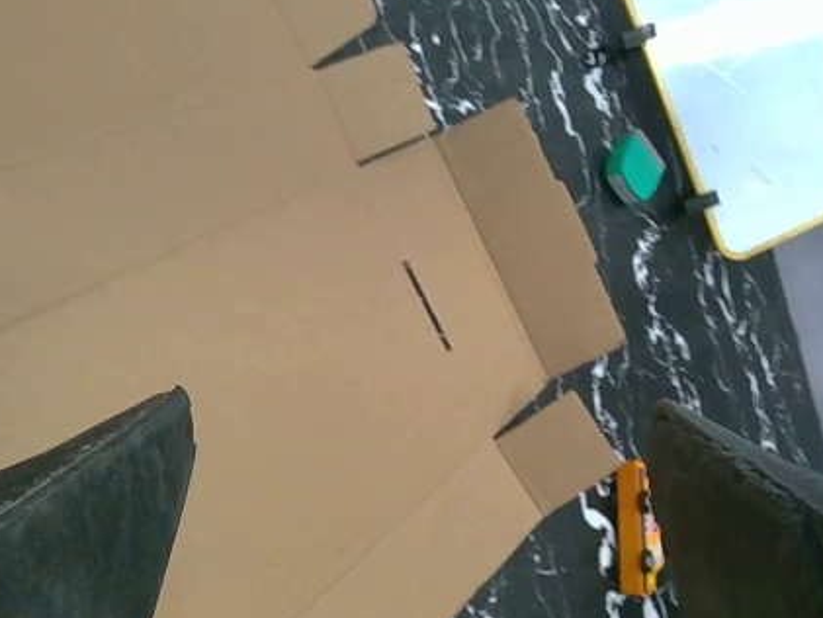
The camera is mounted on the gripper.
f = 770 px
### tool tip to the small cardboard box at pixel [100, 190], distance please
~252 millimetres.

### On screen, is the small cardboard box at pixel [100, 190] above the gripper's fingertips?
Yes.

